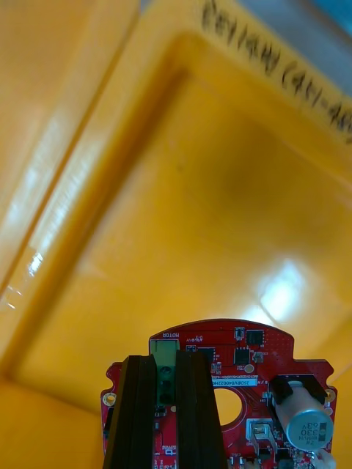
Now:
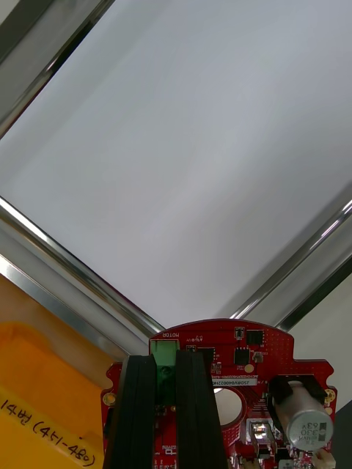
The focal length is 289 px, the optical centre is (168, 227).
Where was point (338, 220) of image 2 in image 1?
out of view
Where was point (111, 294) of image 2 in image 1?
out of view
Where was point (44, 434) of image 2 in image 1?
[296, 88]
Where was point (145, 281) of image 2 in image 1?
out of view
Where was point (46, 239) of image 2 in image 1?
out of view
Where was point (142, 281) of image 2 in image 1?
out of view
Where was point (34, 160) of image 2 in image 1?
out of view
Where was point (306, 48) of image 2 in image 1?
out of view
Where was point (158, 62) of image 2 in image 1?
out of view
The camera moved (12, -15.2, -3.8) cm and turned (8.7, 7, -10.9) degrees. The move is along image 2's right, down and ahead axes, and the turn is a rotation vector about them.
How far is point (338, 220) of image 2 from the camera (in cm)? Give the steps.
In image 1: out of view, so can't triangulate
Depth ≈ 21.8 cm
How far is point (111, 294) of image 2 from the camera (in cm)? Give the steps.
In image 1: out of view, so can't triangulate
Depth ≈ 21.9 cm
